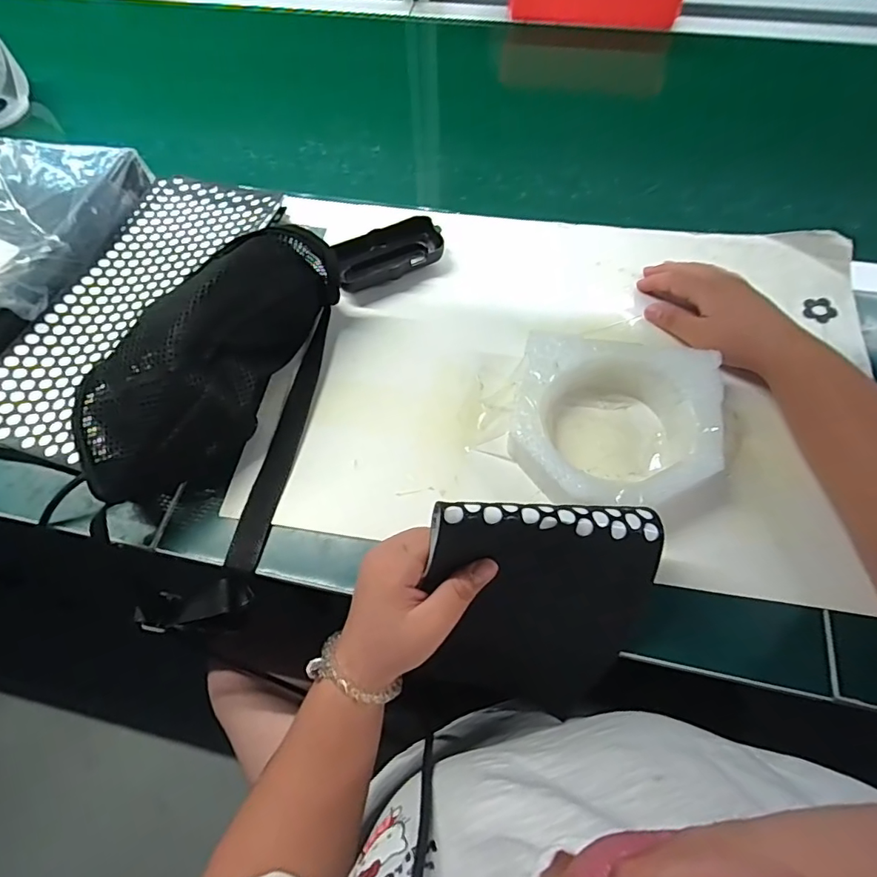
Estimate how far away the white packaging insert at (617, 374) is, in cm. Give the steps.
Edges: (507, 440), (725, 440)
Real size ≈ 16.3 cm
Size in pixels = 725 − 507 = 218 px
Focal length ≈ 500 px
Distance from the camera = focal length × real size / size in pixels = 500 × 16.3 / 218 = 37.4 cm
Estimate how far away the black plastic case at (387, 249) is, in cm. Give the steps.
Edges: (339, 274), (443, 237)
Real size ≈ 10.5 cm
Size in pixels = √((443 − 339)² + (274 − 237)²) = 110 px
Distance from the camera = focal length × real size / size in pixels = 500 × 10.5 / 110 = 47.7 cm
